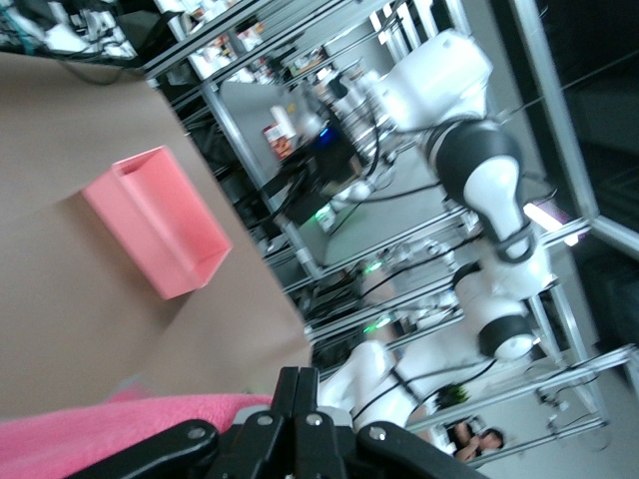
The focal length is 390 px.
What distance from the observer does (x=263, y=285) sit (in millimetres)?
1442

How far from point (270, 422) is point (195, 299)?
96.0 cm

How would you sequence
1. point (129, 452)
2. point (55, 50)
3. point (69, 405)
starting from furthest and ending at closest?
point (55, 50) → point (69, 405) → point (129, 452)

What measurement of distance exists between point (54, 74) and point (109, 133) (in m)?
0.164

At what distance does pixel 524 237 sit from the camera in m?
0.580

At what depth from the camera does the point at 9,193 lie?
2.159 feet

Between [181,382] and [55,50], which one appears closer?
[181,382]

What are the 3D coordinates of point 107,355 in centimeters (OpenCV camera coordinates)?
(-38.8, 20.2, 69.3)

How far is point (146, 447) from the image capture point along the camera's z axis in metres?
0.103

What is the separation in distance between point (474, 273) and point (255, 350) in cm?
70.0

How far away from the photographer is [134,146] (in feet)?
3.506

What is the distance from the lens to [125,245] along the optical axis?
0.855 meters

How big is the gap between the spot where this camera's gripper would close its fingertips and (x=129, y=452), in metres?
0.076

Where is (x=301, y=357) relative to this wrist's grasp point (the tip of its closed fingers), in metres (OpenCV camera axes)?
(-0.071, 0.369, 1.300)

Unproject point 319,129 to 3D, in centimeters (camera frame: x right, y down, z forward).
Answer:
(-0.4, -13.8, 46.4)

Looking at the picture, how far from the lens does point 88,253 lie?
2.480 feet

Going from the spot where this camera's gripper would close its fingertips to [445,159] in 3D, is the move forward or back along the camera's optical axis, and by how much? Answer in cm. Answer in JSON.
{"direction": "forward", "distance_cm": 35.4}

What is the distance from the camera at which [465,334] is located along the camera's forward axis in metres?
0.807

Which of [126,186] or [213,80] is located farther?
[213,80]

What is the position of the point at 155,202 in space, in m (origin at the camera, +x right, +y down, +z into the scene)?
(-0.441, -0.110, 1.017)

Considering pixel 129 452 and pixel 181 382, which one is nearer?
pixel 129 452

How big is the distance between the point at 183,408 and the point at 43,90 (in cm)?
97.3

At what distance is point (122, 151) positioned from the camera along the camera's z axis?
1.010 meters

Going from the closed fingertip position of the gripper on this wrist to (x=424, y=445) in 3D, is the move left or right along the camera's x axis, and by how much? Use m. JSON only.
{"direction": "right", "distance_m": 0.038}

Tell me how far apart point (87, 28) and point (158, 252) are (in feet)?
2.330

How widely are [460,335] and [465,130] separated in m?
0.471

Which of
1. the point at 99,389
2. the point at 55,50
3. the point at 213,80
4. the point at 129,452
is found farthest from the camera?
the point at 213,80
